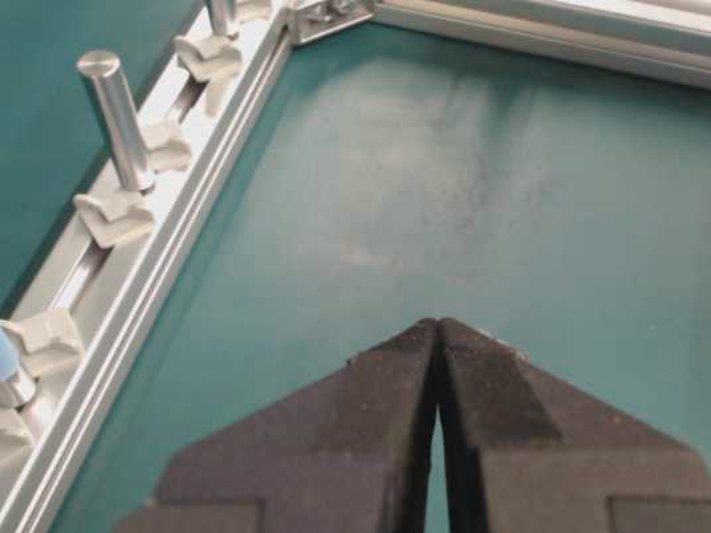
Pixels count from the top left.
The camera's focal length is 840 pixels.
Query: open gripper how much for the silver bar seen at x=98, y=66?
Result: 1 centimeter
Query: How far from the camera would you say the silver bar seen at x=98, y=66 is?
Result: 24 centimeters
